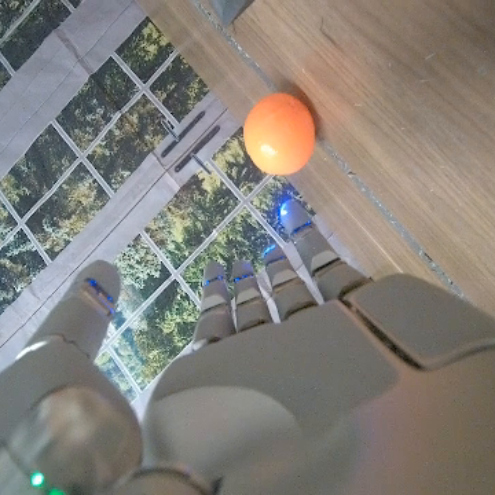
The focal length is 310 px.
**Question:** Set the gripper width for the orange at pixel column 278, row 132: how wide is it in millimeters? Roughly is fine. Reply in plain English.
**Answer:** The true width of the orange at pixel column 278, row 132 is 71 mm.

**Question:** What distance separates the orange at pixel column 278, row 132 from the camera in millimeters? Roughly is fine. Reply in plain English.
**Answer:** The camera sees the orange at pixel column 278, row 132 at a depth of 297 mm.

